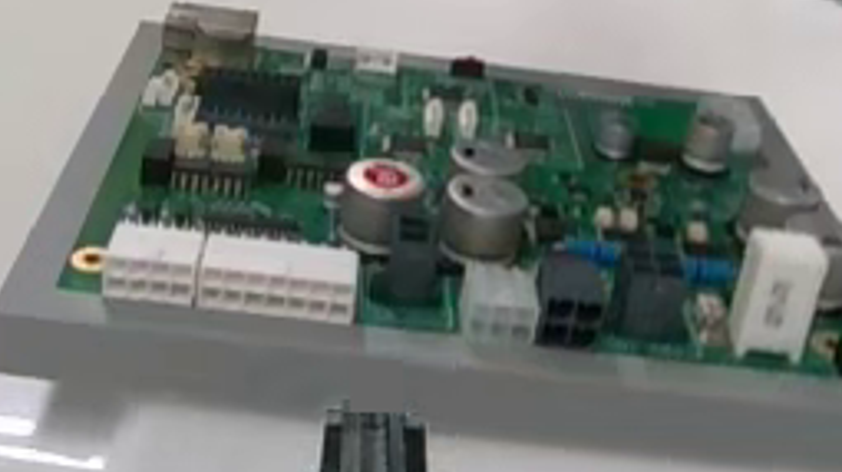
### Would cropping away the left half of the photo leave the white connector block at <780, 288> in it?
yes

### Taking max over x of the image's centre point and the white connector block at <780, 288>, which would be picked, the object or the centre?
the object

